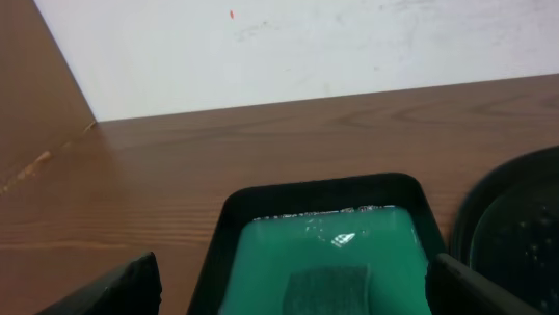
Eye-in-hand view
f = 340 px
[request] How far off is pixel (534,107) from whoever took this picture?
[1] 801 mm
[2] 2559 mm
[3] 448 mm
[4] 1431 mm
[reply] 3
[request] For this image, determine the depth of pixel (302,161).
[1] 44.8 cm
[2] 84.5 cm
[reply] 1
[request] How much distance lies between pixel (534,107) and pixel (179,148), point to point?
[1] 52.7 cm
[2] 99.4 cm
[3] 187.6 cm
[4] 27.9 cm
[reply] 1
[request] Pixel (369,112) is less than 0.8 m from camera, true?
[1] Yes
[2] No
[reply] 1
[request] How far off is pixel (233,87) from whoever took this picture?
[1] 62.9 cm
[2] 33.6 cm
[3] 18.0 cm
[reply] 1
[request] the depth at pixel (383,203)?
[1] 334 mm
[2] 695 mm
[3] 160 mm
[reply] 1
